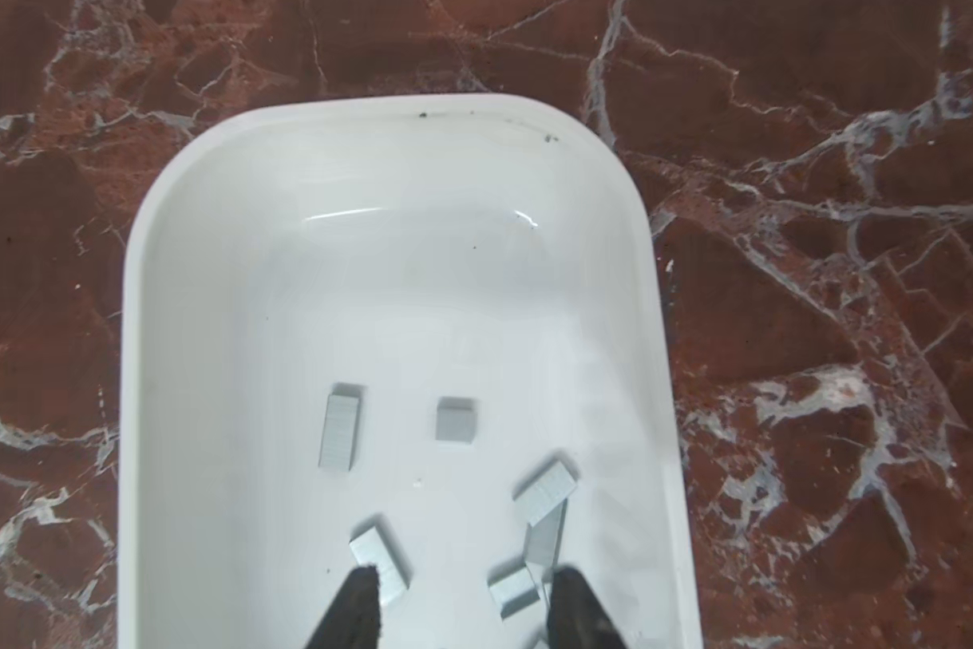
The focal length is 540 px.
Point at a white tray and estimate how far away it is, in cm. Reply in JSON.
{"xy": [410, 248], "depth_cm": 23.1}
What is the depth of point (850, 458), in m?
0.227
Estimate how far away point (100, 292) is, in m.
0.231
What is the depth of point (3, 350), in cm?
22.7
